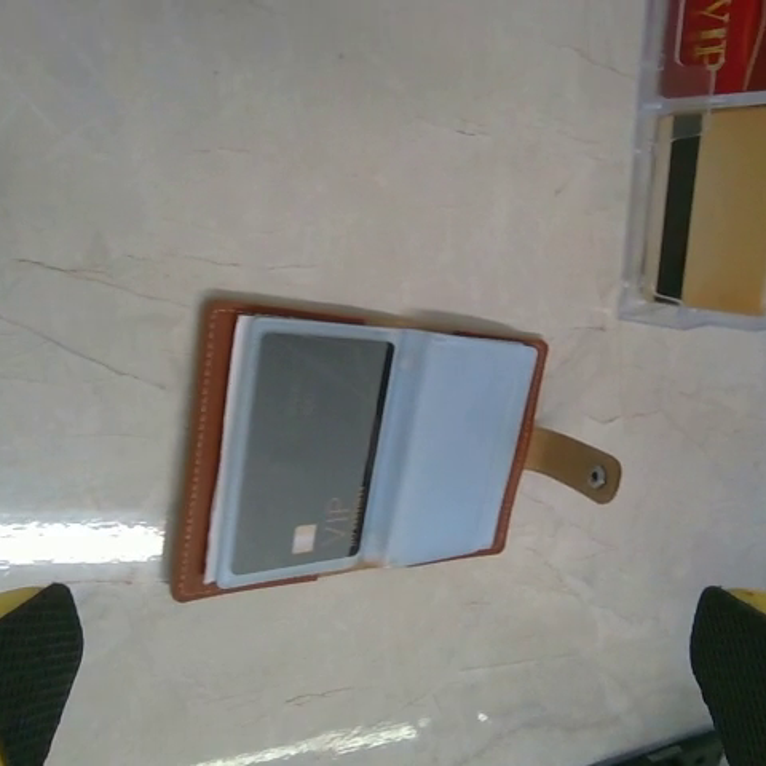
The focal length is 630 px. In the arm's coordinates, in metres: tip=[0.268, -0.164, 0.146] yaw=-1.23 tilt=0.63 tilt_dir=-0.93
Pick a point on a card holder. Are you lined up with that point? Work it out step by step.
Card holder: at (363, 442)
Spot straight below the gripper: (145, 405)
Error right in the picture ~ 0.073 m
Error up in the picture ~ -0.025 m
Picture right, in the arm's axes = (cos(yaw), sin(yaw)) = (cos(-1.23), sin(-1.23)) = (0.334, -0.942)
Picture up, in the arm's axes = (-sin(yaw), cos(yaw)) = (0.942, 0.334)
Move = error right * picture right + error up * picture up = 0.073 * (0.334, -0.942) + (-0.025) * (0.942, 0.334) = (0.001, -0.077) m
New position = tip + move = (0.268, -0.164) + (0.001, -0.077) = (0.269, -0.241) m
Length of the move = sqrt(0.001**2 + (-0.077)**2) = 0.077 m
Lined up (within 0.02 m)? 0.077 >= 0.02, so no
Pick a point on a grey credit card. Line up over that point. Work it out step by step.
Grey credit card: at (319, 386)
Spot straight below the gripper: (145, 405)
Error right in the picture ~ 0.055 m
Error up in the picture ~ 0.000 m
Picture right, in the arm's axes = (cos(yaw), sin(yaw)) = (cos(-1.23), sin(-1.23)) = (0.334, -0.942)
Picture up, in the arm's axes = (-sin(yaw), cos(yaw)) = (0.942, 0.334)
Move = error right * picture right + error up * picture up = 0.055 * (0.334, -0.942) + 0.000 * (0.942, 0.334) = (0.018, -0.052) m
New position = tip + move = (0.268, -0.164) + (0.018, -0.052) = (0.286, -0.216) m
Length of the move = sqrt(0.018**2 + (-0.052)**2) = 0.055 m
Lined up to begin with (within 0.02 m)? 0.055 >= 0.02, so no
